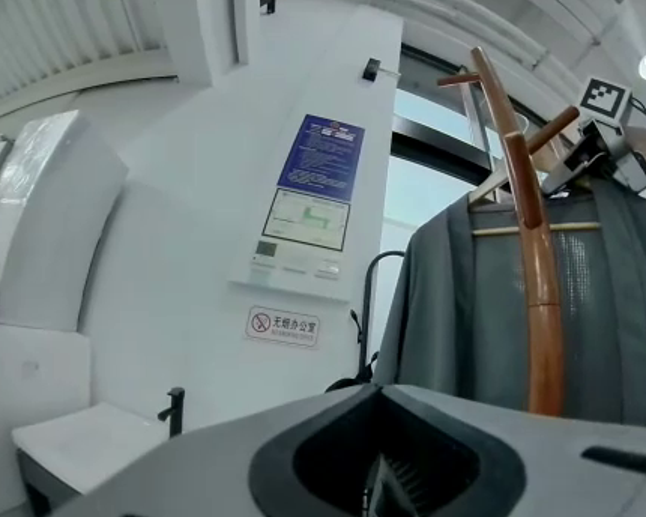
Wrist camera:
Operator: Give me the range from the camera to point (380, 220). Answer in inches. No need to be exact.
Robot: It's about 35 in away.
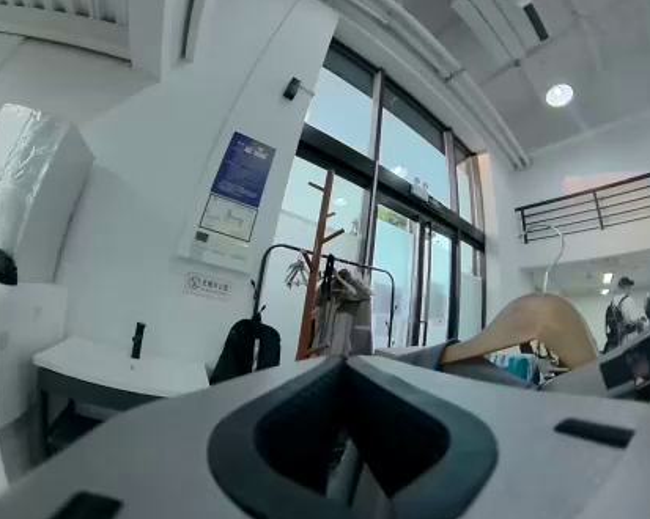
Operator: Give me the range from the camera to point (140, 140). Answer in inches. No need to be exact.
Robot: It's about 43 in away.
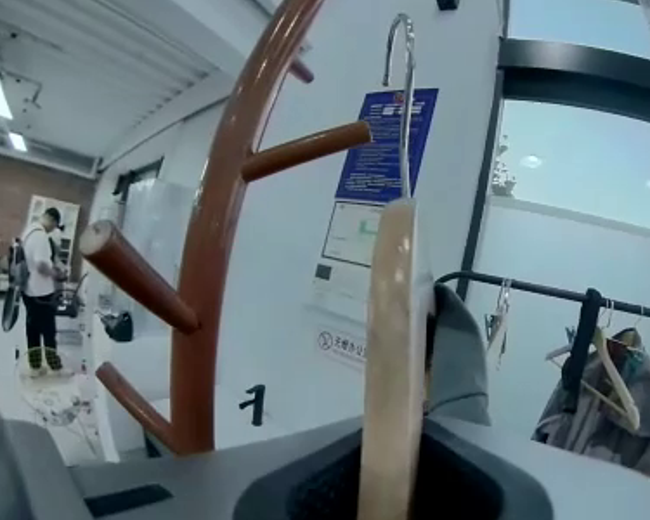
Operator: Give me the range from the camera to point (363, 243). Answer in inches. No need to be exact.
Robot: It's about 34 in away.
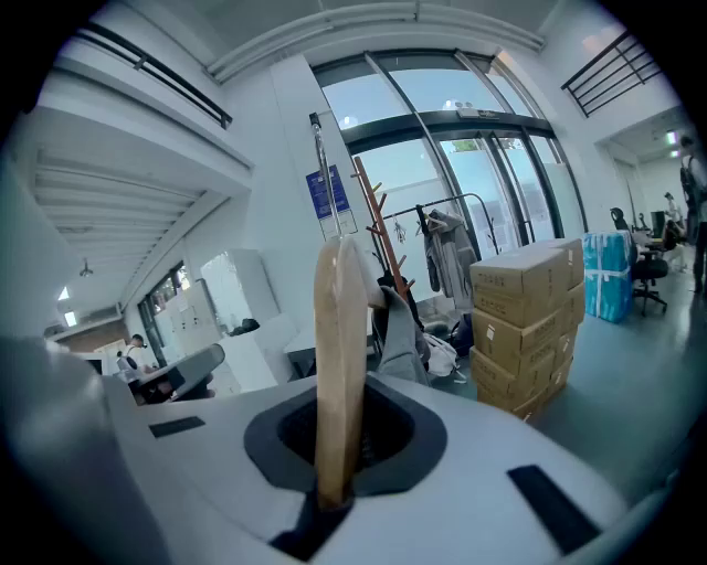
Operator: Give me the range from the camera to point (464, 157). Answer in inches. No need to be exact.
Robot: It's about 57 in away.
